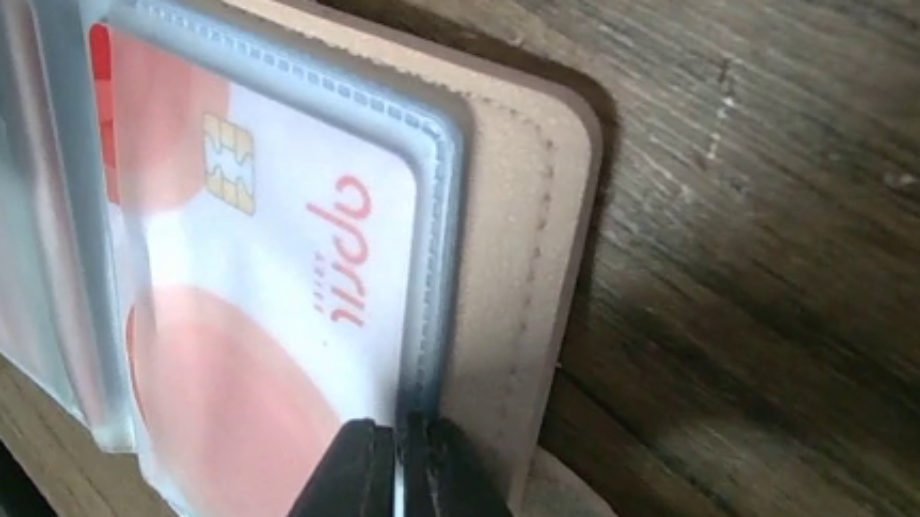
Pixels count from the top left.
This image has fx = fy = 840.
Up/down (gripper camera) from the gripper axis to the beige card holder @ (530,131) = Up.
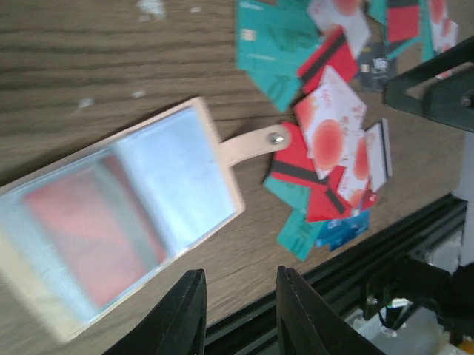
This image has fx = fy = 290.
Up/down (gripper camera) from the gripper axis to the red VIP card @ (335,53) = Up.
